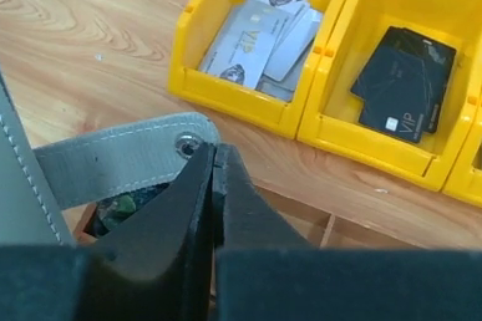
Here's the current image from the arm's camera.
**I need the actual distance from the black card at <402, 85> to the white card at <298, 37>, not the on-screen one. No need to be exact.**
About 4 in

